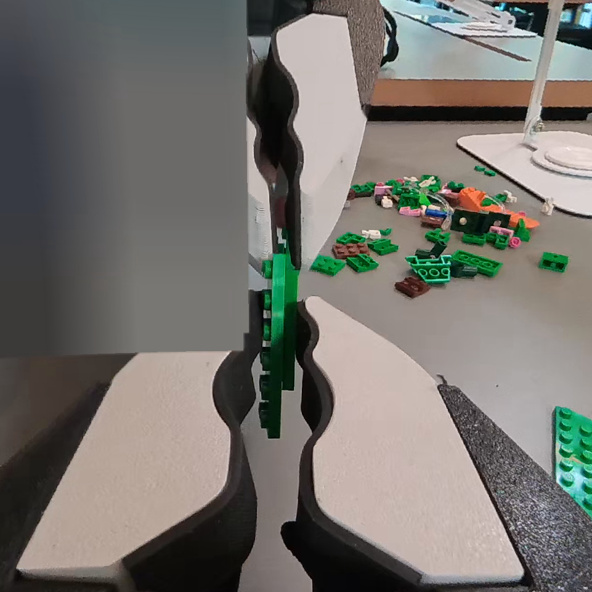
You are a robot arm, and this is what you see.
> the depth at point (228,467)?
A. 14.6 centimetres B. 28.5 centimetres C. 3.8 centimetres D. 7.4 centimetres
D
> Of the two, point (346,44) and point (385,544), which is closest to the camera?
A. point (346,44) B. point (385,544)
B
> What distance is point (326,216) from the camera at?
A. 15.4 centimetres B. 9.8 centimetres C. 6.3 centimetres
A
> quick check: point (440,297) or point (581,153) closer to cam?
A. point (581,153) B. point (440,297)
B
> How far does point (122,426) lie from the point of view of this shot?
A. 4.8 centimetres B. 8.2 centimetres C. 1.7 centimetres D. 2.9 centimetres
B
